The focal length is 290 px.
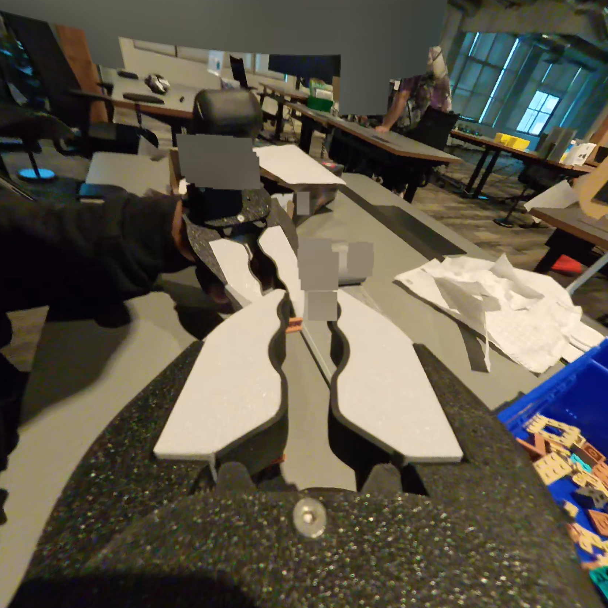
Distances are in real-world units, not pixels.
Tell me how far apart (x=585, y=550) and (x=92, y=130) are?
2.554 m

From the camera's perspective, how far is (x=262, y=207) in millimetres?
270

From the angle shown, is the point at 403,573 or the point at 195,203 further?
the point at 195,203

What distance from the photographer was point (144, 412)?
0.071 m

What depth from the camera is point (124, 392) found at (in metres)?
0.244

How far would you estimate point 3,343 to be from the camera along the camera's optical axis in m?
0.288

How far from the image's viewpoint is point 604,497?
8.85 inches

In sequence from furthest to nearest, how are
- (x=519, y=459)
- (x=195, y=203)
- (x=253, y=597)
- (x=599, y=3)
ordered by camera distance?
(x=599, y=3) > (x=195, y=203) > (x=519, y=459) > (x=253, y=597)

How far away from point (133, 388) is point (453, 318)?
39.7cm

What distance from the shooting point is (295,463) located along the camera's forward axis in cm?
22.1

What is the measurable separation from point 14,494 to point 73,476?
7.69 inches

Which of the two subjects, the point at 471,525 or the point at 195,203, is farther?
the point at 195,203

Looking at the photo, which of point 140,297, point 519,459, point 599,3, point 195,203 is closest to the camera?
point 519,459

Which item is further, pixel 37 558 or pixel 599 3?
pixel 599 3

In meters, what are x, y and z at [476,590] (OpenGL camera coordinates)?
(0.025, -0.041, -0.040)

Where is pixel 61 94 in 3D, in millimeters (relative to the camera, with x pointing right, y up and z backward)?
(-1312, 1139, -1669)

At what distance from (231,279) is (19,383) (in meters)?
0.190

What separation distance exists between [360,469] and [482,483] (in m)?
0.026

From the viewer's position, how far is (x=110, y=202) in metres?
0.290

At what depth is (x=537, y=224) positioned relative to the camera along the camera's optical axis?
402.8 cm

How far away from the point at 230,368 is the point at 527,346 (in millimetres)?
415

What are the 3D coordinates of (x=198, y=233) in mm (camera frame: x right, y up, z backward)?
(-86, 58, -245)

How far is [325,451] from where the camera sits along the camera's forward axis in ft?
0.765
